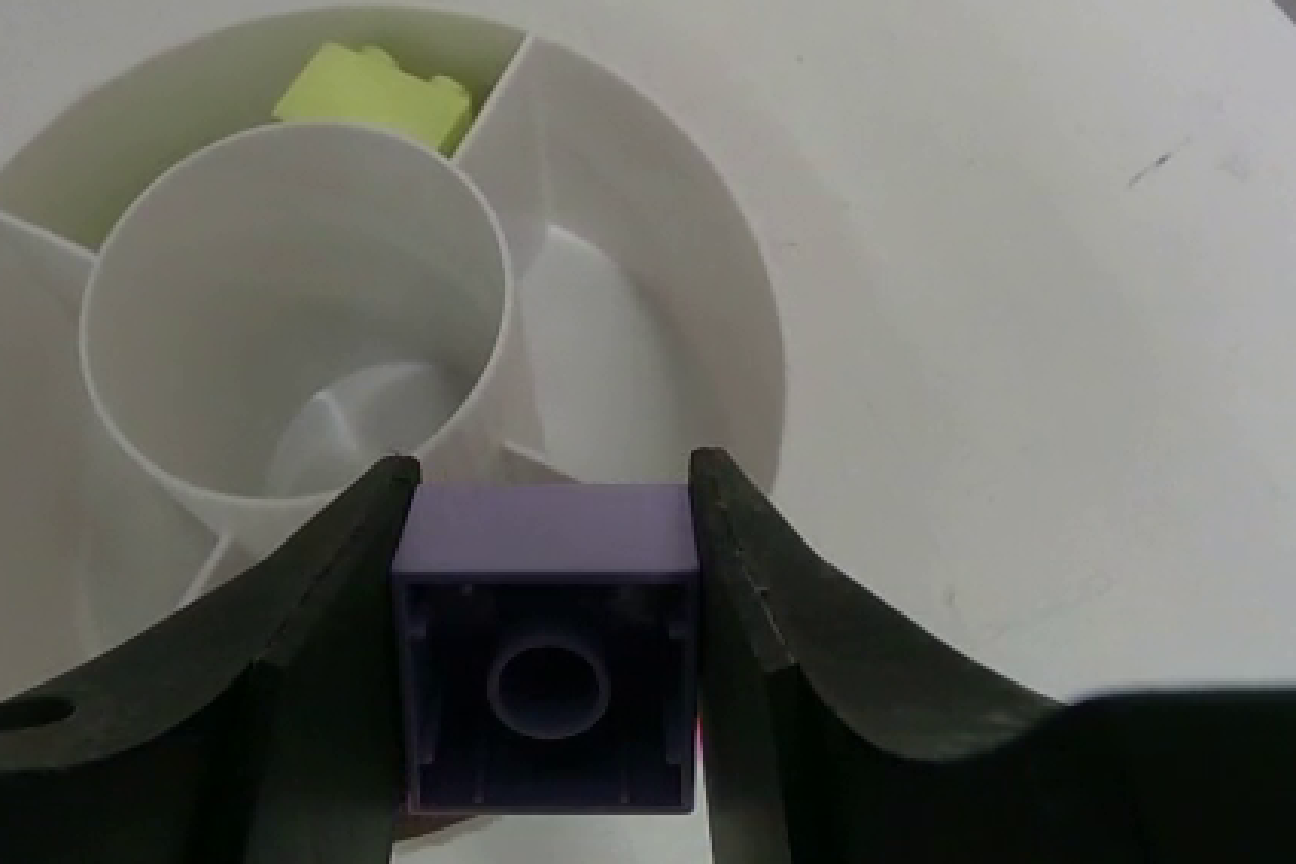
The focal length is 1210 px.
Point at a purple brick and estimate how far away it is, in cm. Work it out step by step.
Pixel: (549, 603)
Opposite edges: (546, 485), (546, 810)
Span in the image = 810 − 485 = 325 px
Actual span ≈ 3.5 cm
Depth = focal length × actual span / span in the image = 1210 × 3.5 / 325 = 13.0 cm
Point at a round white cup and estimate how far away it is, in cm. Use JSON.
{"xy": [299, 314], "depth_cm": 22.7}
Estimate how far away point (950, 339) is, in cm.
29.7
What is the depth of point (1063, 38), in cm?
33.5
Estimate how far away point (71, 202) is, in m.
0.223
